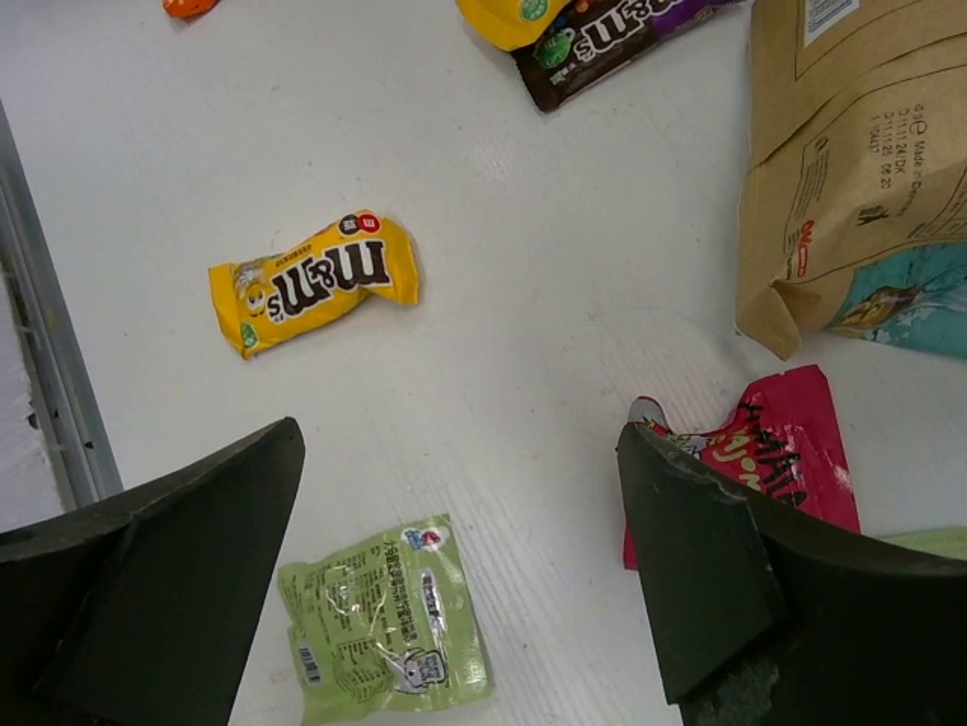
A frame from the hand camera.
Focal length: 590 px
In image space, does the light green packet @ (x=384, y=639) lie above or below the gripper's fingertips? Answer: Below
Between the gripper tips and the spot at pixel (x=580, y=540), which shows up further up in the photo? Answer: The gripper tips
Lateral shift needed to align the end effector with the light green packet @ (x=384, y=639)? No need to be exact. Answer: Left by 4 cm
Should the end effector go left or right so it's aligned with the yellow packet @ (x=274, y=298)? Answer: Left
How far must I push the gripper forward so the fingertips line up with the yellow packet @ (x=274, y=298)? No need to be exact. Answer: 16 cm
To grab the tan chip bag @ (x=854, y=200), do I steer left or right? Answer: Right
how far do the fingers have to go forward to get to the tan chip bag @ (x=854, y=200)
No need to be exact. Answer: 9 cm
